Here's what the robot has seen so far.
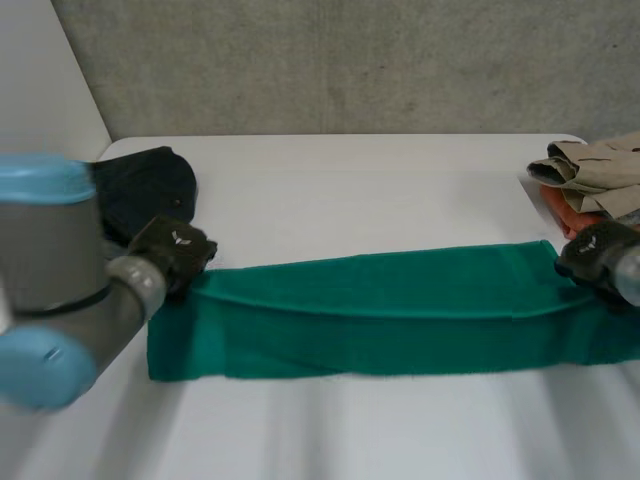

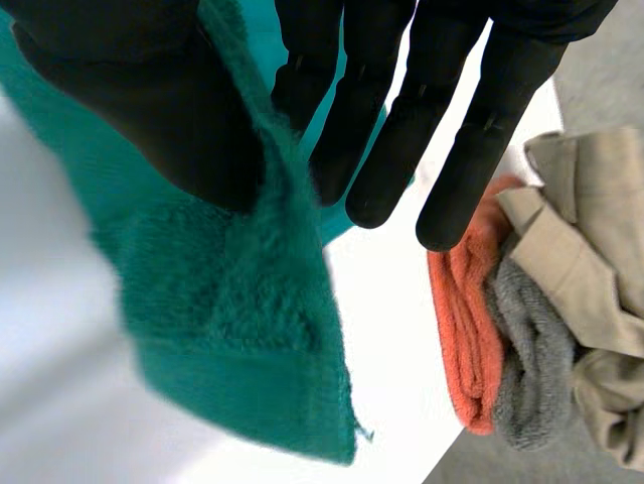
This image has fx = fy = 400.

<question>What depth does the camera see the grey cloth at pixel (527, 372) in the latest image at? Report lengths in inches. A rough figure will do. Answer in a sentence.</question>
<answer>The grey cloth at pixel (527, 372) in the latest image is at a depth of 11 inches.</answer>
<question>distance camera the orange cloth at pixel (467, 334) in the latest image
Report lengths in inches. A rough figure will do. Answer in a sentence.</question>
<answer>The z-distance from the camera to the orange cloth at pixel (467, 334) in the latest image is 13 inches.</answer>
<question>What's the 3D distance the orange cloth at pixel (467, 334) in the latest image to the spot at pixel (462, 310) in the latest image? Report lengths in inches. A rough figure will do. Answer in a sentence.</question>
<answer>The vector from the orange cloth at pixel (467, 334) in the latest image to the spot at pixel (462, 310) in the latest image has a length of 1 inch.</answer>
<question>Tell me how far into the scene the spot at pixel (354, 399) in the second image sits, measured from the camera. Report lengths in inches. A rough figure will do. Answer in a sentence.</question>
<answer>From the look of it, the spot at pixel (354, 399) in the second image is 11 inches from the camera.</answer>
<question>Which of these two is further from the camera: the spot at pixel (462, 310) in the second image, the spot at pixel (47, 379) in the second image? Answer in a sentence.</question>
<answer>Between the spot at pixel (462, 310) in the second image and the spot at pixel (47, 379) in the second image, the object deeper in the scene is the spot at pixel (462, 310) in the second image.</answer>
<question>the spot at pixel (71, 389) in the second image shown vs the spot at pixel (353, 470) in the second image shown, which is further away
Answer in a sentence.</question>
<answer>Measured from the camera, the farther of the spot at pixel (71, 389) in the second image shown and the spot at pixel (353, 470) in the second image shown is the spot at pixel (353, 470) in the second image shown.</answer>
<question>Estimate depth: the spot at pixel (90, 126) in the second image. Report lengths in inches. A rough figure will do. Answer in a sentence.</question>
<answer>The spot at pixel (90, 126) in the second image sits 7 inches from the camera.</answer>
